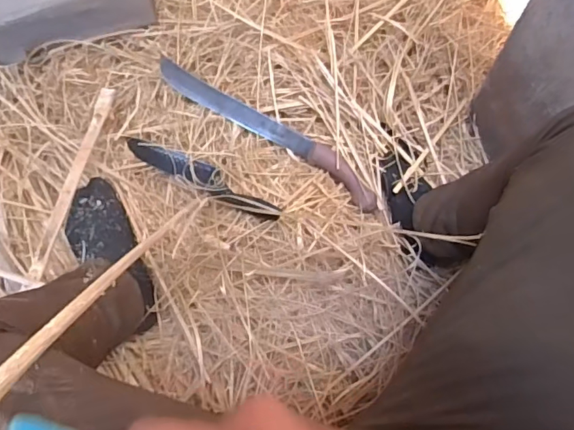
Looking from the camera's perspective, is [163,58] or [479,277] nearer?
[479,277]

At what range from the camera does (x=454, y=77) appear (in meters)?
0.843

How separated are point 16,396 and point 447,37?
78.7 centimetres

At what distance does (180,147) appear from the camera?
0.822 meters

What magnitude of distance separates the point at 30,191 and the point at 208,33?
0.389 metres

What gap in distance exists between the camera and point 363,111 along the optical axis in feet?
2.631

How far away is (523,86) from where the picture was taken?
0.653 meters

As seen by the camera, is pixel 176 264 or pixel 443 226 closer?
pixel 443 226

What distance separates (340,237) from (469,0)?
487 millimetres

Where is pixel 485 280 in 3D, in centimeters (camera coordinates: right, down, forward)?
(17.4, 5.8, 42.4)

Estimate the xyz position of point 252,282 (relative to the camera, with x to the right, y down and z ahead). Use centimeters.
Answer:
(-5.1, 10.0, 74.5)

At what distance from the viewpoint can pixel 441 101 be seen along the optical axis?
2.775ft

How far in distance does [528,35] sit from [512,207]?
0.309 meters

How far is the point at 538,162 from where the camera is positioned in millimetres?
401

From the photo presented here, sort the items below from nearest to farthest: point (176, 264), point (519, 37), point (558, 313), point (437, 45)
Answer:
1. point (558, 313)
2. point (519, 37)
3. point (176, 264)
4. point (437, 45)

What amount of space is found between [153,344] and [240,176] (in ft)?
0.974

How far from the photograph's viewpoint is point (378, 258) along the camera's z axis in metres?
0.776

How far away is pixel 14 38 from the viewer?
0.832 m

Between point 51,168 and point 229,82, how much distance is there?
12.88 inches

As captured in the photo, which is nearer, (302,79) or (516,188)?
(516,188)

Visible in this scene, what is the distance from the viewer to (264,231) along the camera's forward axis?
75.7 centimetres

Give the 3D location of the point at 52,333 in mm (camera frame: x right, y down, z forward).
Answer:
(-102, 52, 224)

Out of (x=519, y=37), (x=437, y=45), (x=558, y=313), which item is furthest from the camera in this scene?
(x=437, y=45)
